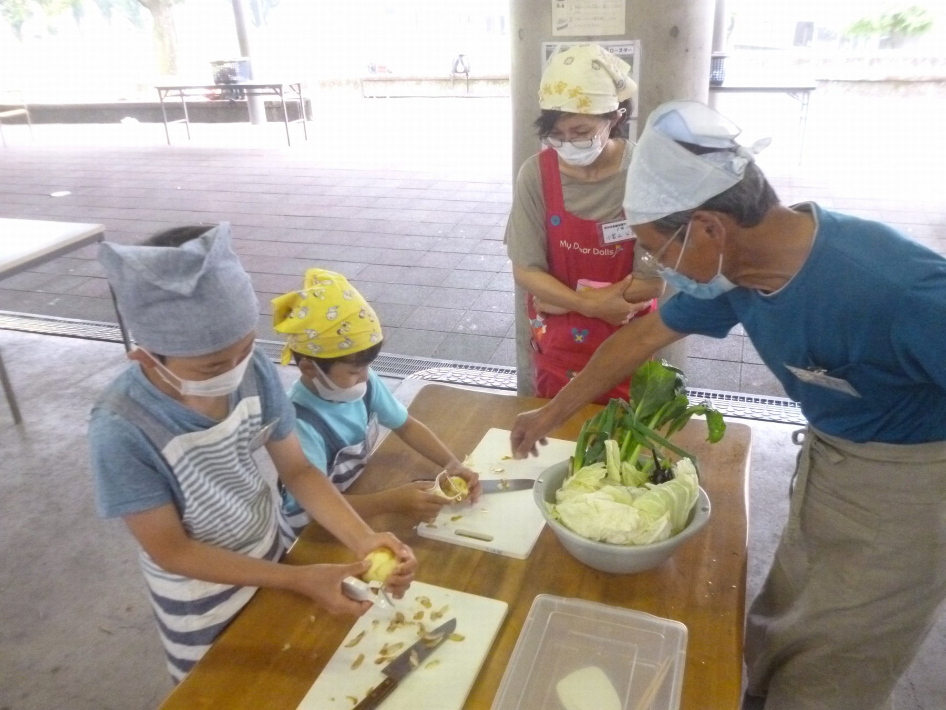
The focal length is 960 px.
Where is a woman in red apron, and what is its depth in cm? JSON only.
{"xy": [577, 220], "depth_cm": 225.1}
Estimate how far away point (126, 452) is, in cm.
152.7
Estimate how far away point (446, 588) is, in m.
1.579
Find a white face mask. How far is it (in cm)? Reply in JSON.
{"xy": [204, 385], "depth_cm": 157.1}
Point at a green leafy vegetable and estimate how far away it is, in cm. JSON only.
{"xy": [643, 428], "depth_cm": 168.5}
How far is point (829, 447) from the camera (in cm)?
171.2
